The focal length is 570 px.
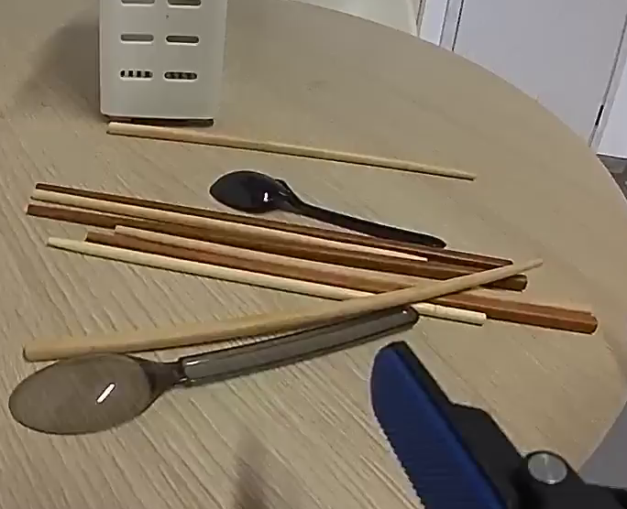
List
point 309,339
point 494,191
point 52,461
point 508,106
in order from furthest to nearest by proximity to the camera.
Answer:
point 508,106 → point 494,191 → point 309,339 → point 52,461

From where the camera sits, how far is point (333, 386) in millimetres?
212

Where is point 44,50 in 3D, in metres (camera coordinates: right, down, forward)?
(-0.247, -0.194, 0.462)

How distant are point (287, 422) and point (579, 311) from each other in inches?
6.93

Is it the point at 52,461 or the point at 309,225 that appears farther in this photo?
the point at 309,225

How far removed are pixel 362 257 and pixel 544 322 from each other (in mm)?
101

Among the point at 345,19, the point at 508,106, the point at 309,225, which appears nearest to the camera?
the point at 309,225

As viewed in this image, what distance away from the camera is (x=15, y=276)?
217 millimetres

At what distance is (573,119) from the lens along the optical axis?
2695 millimetres

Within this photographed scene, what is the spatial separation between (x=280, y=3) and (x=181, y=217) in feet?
2.002

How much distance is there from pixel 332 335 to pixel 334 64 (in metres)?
0.392

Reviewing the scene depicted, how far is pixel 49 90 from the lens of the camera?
0.384 metres

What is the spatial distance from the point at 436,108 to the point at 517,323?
11.11 inches

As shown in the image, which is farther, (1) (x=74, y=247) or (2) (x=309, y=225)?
(2) (x=309, y=225)

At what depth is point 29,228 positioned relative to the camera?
0.247 metres

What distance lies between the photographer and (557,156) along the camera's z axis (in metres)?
0.470

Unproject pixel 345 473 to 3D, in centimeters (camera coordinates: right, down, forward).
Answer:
(1.4, 7.3, 18.1)

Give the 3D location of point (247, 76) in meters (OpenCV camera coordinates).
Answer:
(-0.054, -0.157, 0.478)

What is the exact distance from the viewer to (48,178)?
0.283 metres

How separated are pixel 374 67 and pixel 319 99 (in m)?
0.144

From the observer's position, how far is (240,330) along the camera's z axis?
223 mm

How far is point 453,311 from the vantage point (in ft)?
0.864

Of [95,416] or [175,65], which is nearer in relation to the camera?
[95,416]
